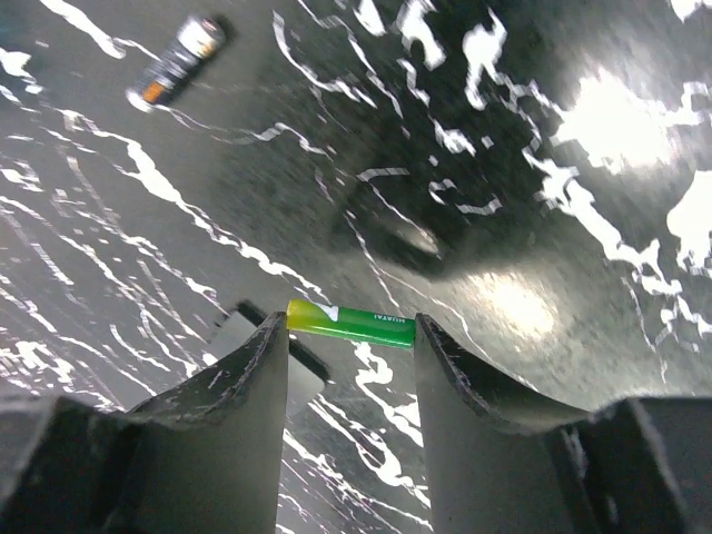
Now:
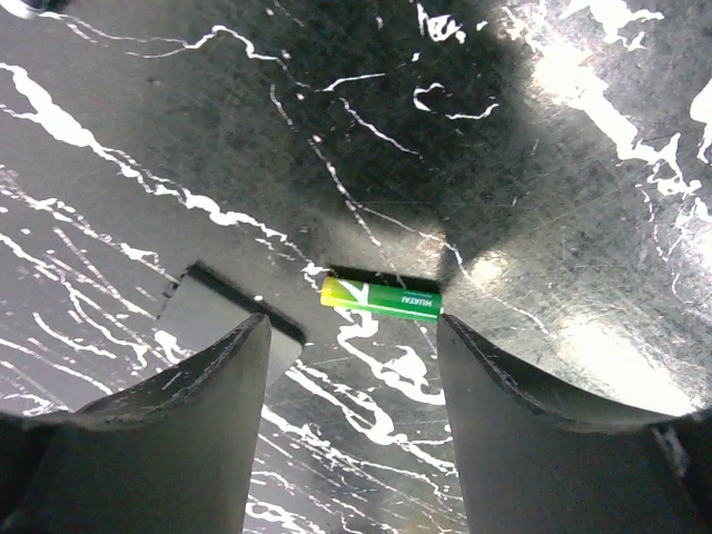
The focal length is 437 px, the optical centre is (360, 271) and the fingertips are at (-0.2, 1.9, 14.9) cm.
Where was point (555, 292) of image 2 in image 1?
[551, 364]
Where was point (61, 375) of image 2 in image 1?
[124, 379]
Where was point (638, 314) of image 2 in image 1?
[628, 393]
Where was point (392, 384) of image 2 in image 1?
[401, 428]
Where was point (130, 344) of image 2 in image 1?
[183, 361]
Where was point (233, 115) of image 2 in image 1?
[286, 189]
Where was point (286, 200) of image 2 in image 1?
[322, 260]
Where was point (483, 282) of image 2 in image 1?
[486, 348]
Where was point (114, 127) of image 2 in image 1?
[195, 189]
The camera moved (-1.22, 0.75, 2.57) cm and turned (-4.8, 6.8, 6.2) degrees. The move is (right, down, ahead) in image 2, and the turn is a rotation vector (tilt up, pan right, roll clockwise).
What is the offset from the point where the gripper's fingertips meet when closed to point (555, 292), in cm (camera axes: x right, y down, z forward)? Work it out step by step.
Same point in image 1: (551, 364)
Lens distortion: small
With the camera's turn undone = (551, 364) rotated by (4.8, -6.8, -6.2) degrees = (497, 306)
Parallax in x = 497 - 555 = -58 px
Pixels from centre = 497 - 360 = 137 px
Depth = (focal length * move right - pixels from centre * move ahead) / parallax = (437 * (-1.22) - 137 * 2.57) / (-58) = (-533.14 - 352.09) / (-58) = -885.23 / (-58) = 15.3 cm
Right of the camera = (x - centre x) * depth / focal length = (555 - 360) * 15.3 / 437 = 6.8 cm
Down from the camera = (y - centre y) * depth / focal length = (292 - 271) * 15.3 / 437 = 0.7 cm
From the fingertips = (right, down, depth) - fingertips = (6.8, 0.7, 15.3) - (-0.2, 1.9, 14.9) = (7.0, -1.2, 0.4) cm
If I closed now, would that point be between the fingertips? no
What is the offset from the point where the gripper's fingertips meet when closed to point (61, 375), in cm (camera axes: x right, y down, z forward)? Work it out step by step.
Same point in image 1: (124, 379)
Lens distortion: small
With the camera's turn undone = (124, 379) rotated by (4.8, -6.8, -6.2) degrees = (70, 376)
Parallax in x = 70 - 61 = 9 px, too small to triangulate
Depth by eye: about 22.6 cm
Right of the camera: about -15.7 cm
Down from the camera: about 5.4 cm
From the fingertips = (right, down, depth) - fingertips = (-15.7, 5.4, 22.6) - (-0.2, 1.9, 14.9) = (-15.5, 3.5, 7.7) cm
If I closed now, would that point be between the fingertips? no
